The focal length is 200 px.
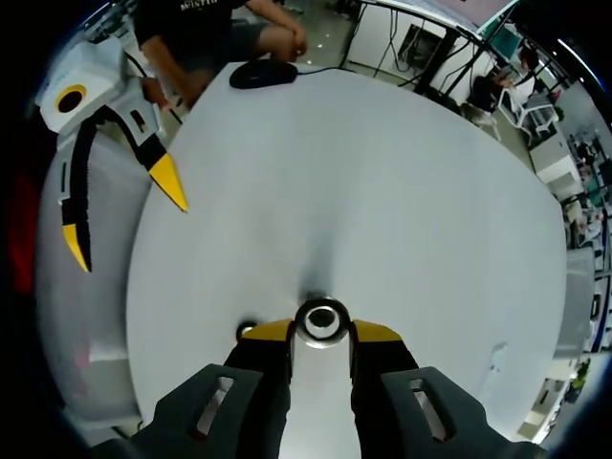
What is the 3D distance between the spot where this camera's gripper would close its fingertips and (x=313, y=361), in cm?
9.7

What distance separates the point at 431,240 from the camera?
22.8 centimetres

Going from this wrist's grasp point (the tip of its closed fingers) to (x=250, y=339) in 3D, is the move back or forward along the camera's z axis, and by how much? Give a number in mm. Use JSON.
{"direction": "back", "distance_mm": 46}

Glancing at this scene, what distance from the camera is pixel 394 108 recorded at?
27.4 centimetres

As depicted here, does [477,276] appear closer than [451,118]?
Yes

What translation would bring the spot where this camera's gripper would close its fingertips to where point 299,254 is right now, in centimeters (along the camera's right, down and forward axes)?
(-1.9, -3.9, 8.4)

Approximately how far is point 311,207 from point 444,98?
193.5cm

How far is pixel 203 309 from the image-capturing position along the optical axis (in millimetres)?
187

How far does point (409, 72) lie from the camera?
1277 mm

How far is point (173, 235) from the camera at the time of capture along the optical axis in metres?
0.202

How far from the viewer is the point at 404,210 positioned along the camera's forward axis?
232mm

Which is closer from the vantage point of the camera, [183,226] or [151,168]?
[151,168]

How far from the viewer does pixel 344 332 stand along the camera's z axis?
0.120 metres

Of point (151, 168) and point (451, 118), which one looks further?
point (451, 118)

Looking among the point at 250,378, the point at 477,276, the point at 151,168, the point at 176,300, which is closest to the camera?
the point at 250,378

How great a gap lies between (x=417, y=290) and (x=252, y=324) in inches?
7.44

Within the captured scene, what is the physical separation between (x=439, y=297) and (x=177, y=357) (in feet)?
1.093

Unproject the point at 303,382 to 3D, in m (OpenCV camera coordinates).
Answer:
(-0.011, 0.163, 0.179)

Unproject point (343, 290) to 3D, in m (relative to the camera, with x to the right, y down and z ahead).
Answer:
(0.031, 0.060, 0.206)

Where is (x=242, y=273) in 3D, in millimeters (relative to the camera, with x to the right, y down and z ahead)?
(-75, 43, 200)

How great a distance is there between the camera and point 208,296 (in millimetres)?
191

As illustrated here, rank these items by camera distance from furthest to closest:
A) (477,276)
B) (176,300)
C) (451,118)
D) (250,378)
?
(451,118)
(477,276)
(176,300)
(250,378)

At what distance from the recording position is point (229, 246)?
0.673 feet

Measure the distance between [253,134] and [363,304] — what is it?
0.249 meters

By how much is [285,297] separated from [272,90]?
0.992ft

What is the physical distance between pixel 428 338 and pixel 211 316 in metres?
0.258

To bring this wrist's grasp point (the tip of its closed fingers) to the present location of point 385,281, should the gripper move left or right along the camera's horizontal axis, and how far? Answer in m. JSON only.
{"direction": "right", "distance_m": 0.076}
